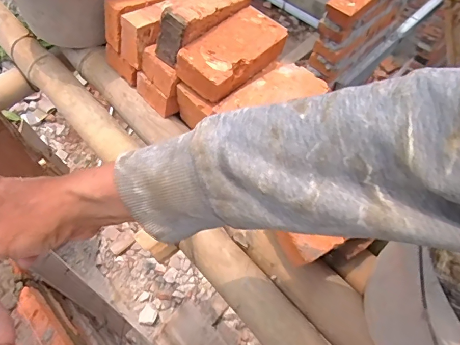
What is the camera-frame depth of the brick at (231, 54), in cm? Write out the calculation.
Edge pixels: (186, 85), (275, 21)
Actual size parallel to the image plane ~ 15.5 cm
Apparent size = sqrt((275 - 186)**2 + (85 - 21)**2) = 110 px
Focal length ~ 390 px
Distance from the camera = focal length * actual size / apparent size = 390 * 15.5 / 110 = 55.0 cm
